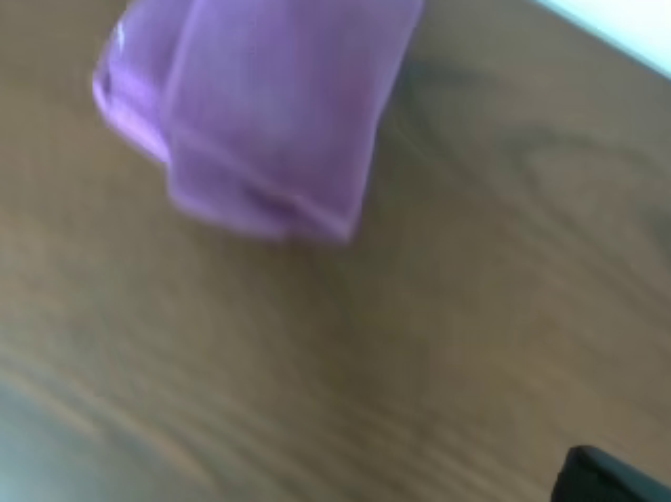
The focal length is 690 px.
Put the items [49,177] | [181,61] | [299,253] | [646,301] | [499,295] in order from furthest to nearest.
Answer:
[646,301], [499,295], [299,253], [49,177], [181,61]

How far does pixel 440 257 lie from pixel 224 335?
0.14 metres

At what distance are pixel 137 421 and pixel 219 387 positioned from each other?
0.04m

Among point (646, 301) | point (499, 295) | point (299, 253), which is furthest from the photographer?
point (646, 301)

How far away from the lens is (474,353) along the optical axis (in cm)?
40.6

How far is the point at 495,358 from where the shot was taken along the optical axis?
410 mm

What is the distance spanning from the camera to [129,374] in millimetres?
335

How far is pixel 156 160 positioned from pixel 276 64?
0.09 meters

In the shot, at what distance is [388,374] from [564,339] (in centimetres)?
11.5

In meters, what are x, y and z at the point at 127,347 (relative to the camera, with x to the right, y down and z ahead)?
(-0.106, 0.049, 0.336)

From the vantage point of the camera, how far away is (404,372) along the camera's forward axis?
38.9 cm

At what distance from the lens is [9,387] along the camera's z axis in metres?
0.31

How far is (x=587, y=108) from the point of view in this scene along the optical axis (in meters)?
0.46

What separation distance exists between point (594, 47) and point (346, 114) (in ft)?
0.73

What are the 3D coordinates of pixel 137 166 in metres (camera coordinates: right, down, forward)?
(-0.105, -0.045, 0.351)

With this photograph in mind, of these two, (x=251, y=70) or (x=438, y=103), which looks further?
(x=438, y=103)

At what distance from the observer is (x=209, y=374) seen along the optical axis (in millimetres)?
349

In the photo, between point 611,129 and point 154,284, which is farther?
point 611,129

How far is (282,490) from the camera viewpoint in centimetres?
35.5

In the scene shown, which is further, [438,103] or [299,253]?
[438,103]

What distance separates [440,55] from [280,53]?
0.14 meters

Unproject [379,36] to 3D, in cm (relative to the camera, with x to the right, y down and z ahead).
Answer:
(2.1, -10.7, 34.6)

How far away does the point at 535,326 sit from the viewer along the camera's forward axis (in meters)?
0.42
